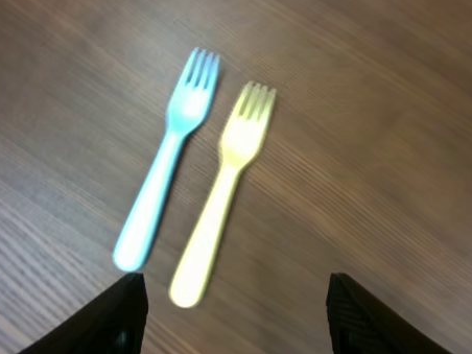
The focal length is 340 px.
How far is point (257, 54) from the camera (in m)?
0.236
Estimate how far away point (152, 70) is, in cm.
23.9
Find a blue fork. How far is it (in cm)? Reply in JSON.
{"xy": [165, 163], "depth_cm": 23.6}
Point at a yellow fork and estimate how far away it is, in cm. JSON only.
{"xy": [223, 189], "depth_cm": 23.3}
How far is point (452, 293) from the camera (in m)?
0.237
